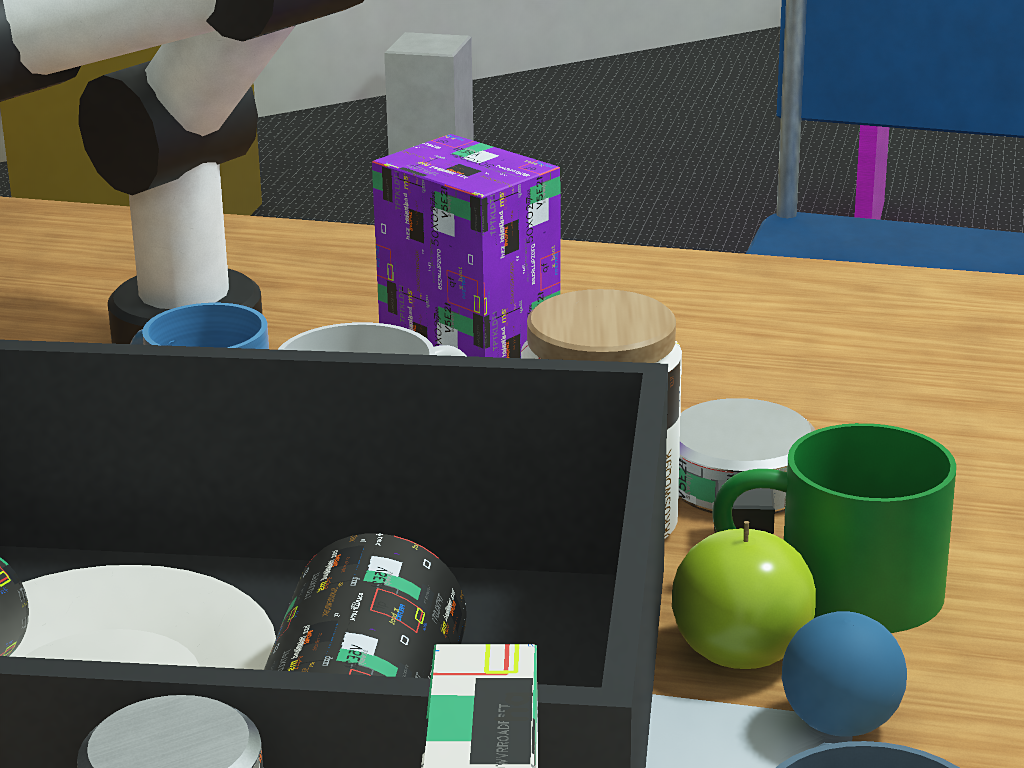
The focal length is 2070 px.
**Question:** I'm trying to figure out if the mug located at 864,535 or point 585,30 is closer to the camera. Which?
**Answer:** mug located at 864,535

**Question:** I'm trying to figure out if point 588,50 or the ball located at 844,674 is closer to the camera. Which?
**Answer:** ball located at 844,674

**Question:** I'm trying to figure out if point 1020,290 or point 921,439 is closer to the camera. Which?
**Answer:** point 921,439

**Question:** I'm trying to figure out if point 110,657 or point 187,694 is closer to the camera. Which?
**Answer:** point 187,694

